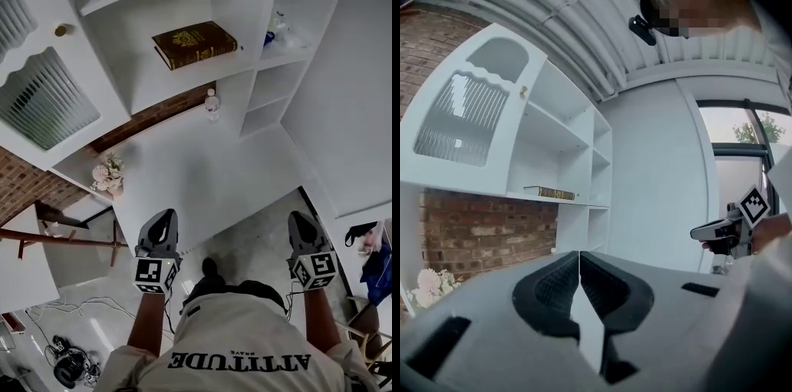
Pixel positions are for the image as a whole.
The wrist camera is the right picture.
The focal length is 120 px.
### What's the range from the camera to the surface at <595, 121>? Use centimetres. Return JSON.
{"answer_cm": 77.9}

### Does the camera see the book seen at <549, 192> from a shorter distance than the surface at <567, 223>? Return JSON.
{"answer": true}

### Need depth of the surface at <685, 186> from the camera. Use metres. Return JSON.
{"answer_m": 0.880}

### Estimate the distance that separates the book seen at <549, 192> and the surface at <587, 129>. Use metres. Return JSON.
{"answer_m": 0.448}

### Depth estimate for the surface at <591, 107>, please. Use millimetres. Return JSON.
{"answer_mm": 645}

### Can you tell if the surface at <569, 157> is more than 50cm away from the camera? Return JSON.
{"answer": true}

